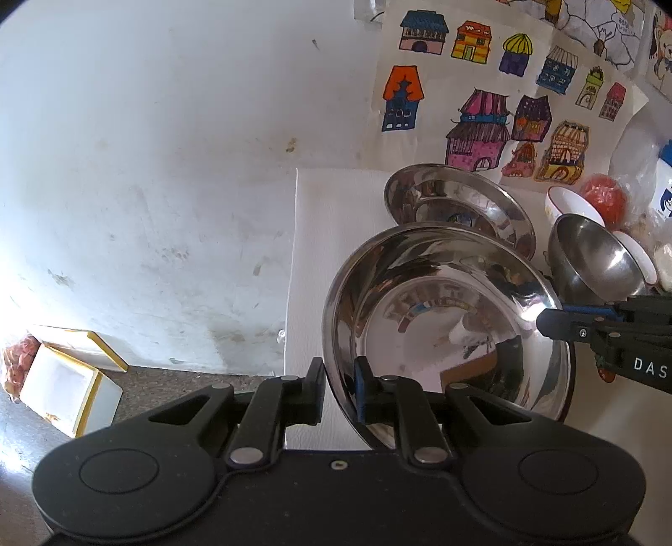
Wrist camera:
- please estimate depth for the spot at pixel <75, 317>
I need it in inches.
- 23.4 in.
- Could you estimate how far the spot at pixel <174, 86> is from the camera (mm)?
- 250 mm.
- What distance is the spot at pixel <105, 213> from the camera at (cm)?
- 37.0 cm.
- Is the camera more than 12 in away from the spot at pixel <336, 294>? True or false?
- False.
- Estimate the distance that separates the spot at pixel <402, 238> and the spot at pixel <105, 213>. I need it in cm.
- 44.1 cm.
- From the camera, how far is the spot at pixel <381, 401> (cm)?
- 9.3 cm.
